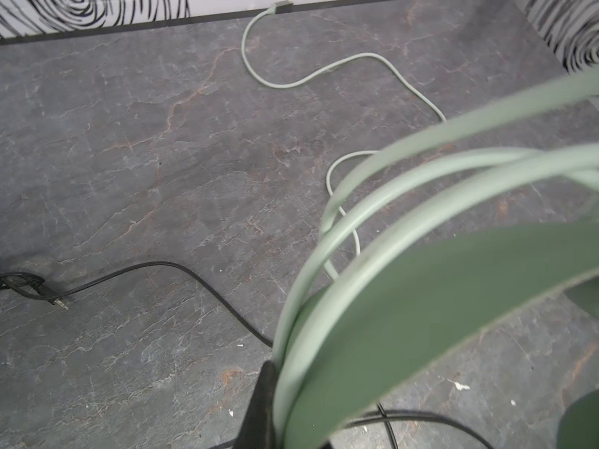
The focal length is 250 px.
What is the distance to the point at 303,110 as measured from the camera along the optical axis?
0.340 m

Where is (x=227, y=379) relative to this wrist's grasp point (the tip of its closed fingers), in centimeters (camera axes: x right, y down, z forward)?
(-6.1, 8.3, 13.5)

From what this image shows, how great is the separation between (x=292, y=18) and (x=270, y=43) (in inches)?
2.55

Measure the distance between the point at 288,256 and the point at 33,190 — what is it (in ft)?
0.923

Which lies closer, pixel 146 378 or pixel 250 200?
pixel 146 378

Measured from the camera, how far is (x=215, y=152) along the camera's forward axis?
299 mm

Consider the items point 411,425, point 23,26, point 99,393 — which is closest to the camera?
point 99,393

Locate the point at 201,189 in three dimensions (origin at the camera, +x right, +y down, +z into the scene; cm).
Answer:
(-11.3, -3.7, 28.2)

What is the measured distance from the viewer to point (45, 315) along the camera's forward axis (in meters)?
0.217

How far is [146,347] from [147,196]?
0.480ft

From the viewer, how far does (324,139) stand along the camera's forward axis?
33.1 cm

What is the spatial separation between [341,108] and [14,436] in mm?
459

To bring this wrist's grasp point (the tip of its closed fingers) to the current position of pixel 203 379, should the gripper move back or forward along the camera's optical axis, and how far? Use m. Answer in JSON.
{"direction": "forward", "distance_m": 0.132}

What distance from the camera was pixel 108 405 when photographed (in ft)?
0.675

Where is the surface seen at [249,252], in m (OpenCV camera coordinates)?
(-0.055, 0.029, 0.269)

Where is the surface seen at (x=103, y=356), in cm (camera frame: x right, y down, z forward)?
(-18.0, 11.4, 21.6)

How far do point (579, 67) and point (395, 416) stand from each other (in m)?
0.645

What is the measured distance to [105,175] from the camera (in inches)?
10.55

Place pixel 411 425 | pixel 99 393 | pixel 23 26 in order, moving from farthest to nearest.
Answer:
1. pixel 23 26
2. pixel 411 425
3. pixel 99 393

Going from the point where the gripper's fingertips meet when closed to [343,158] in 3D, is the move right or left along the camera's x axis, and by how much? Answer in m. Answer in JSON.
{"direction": "right", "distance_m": 0.062}

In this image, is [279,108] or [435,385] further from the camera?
[279,108]

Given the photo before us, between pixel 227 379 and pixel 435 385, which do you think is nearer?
pixel 227 379

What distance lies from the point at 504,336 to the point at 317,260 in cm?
31.3

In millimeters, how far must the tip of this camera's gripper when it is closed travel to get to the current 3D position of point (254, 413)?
26

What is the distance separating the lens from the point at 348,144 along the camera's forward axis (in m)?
0.335

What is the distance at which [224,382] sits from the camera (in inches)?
8.94

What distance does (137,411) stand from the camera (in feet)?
0.683
